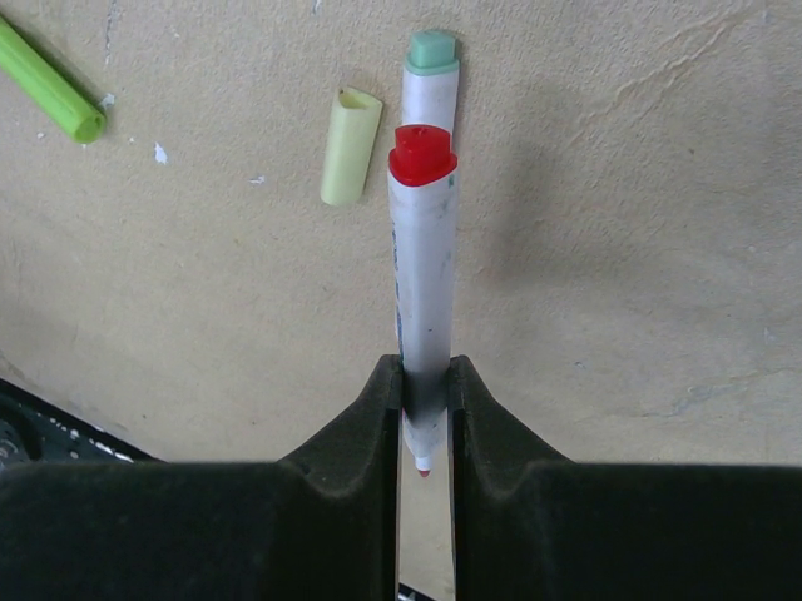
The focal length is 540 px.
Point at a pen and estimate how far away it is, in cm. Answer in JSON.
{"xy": [424, 182], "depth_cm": 9.4}
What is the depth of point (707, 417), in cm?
16.7
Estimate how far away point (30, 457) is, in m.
0.391
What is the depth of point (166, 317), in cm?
23.5
